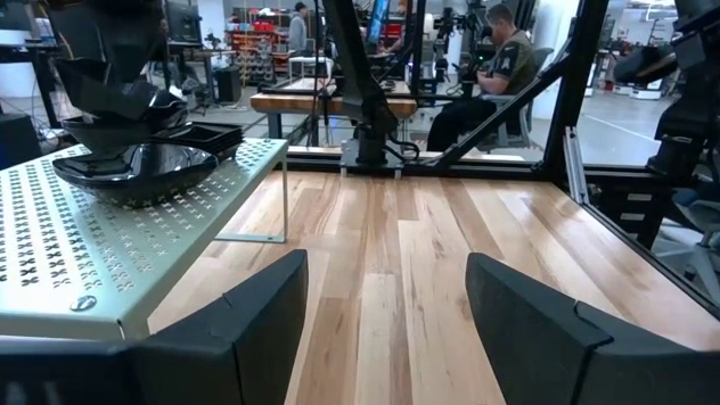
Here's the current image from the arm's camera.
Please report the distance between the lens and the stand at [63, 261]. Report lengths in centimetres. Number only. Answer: 19.5
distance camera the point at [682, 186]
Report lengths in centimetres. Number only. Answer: 73.0
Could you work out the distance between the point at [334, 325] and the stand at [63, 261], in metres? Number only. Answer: 0.221
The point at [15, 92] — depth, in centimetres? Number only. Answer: 352.4
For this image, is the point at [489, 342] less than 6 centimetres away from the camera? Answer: nope
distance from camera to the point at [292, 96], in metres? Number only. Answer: 1.719
